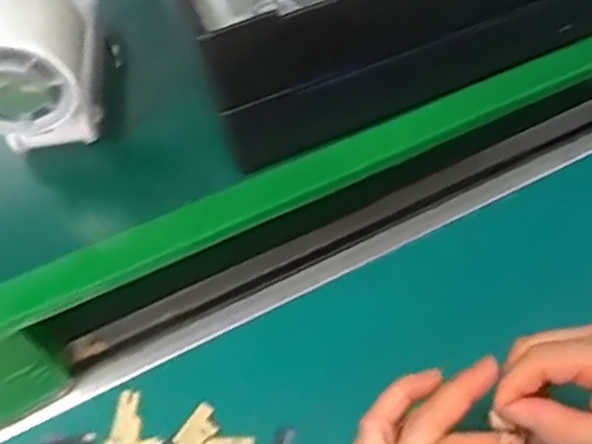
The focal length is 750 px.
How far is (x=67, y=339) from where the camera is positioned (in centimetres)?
48.9

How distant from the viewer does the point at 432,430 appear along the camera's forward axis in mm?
353

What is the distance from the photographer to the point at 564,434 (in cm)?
35.6

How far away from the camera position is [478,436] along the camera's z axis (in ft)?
1.166

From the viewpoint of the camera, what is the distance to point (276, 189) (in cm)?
48.4

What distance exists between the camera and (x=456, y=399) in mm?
362

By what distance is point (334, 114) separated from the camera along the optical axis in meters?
0.425

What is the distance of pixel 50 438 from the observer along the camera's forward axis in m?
0.467
